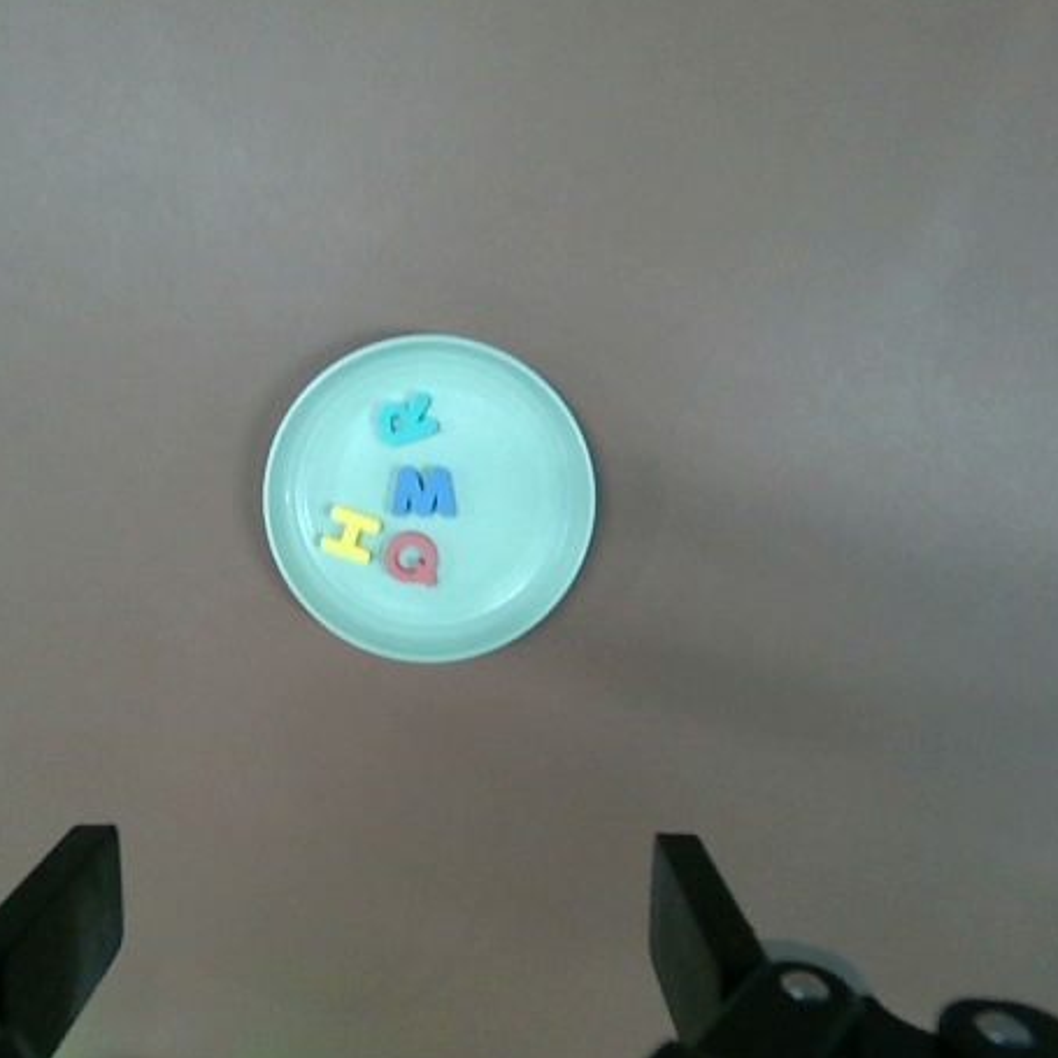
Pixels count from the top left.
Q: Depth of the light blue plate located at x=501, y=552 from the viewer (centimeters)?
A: 57.2 cm
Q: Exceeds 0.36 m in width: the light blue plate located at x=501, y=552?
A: Nope
